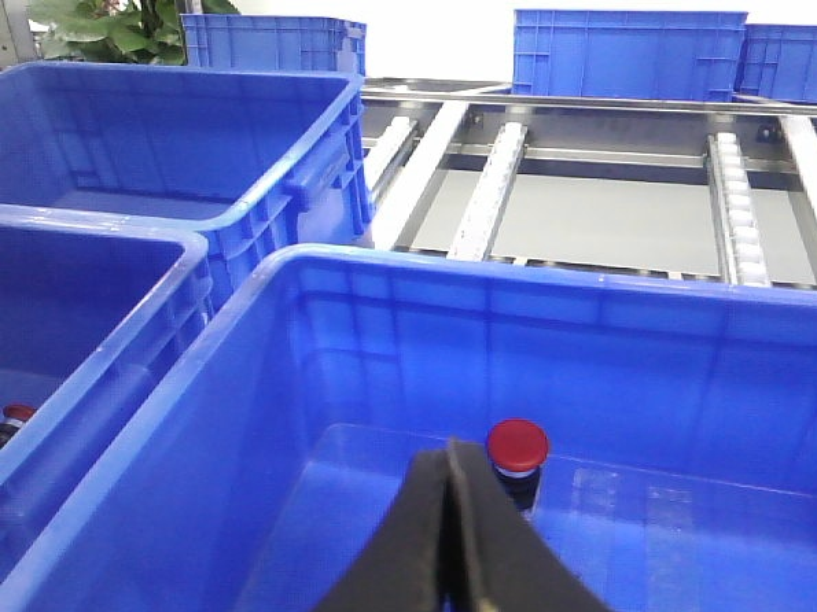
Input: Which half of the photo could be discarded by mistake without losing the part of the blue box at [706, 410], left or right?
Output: left
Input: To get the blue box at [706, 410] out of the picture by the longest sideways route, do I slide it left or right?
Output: left
